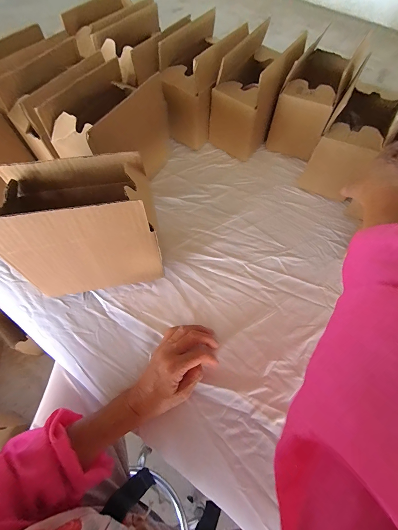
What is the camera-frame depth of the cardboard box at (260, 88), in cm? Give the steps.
Opposite edges: (269, 19), (213, 146)
Actual size across the view: about 27.1 cm
Size in the image = sqrt((269 - 213)^2 + (146 - 19)^2) = 139 px
Focal length: about 250 px
Distance from the camera = focal length * actual size / size in the image = 250 * 27.1 / 139 = 48.7 cm
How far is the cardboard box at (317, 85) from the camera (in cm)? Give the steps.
Opposite edges: (367, 35), (304, 161)
Actual size across the view: about 27.4 cm
Size in the image = sqrt((367 - 304)^2 + (161 - 35)^2) = 141 px
Distance from the camera = focal length * actual size / size in the image = 250 * 27.4 / 141 = 48.6 cm
